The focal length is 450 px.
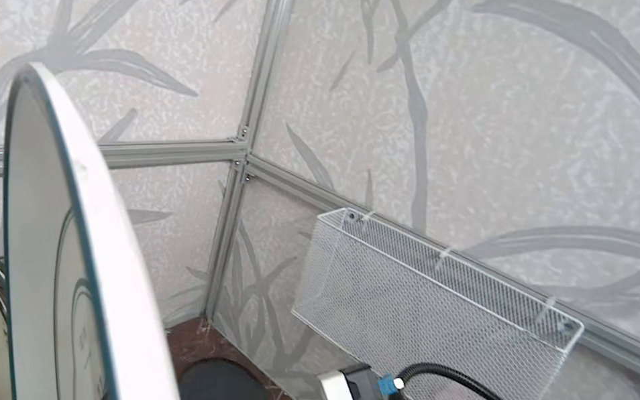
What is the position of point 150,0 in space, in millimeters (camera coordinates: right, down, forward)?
(-262, -291, 668)

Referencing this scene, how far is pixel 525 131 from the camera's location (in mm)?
709

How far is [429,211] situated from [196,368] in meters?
0.493

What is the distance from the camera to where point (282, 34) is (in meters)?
0.890

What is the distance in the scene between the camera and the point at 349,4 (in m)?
0.822

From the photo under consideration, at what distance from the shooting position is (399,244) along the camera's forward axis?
777 mm

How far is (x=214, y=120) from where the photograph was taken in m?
0.875

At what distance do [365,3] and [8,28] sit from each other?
0.556 metres

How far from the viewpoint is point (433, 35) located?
2.484 ft

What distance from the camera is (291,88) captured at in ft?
2.947

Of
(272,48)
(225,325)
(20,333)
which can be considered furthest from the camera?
(225,325)

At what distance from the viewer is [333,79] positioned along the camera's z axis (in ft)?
2.785

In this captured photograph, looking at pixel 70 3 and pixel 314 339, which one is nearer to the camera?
pixel 70 3

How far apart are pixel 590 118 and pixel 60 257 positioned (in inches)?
26.60

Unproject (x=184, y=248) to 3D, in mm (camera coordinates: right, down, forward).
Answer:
(-295, 98, 937)

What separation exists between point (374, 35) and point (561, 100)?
277mm

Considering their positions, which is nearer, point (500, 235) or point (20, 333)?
point (20, 333)

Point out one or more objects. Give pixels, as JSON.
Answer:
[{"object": "white plate", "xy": [82, 342]}]
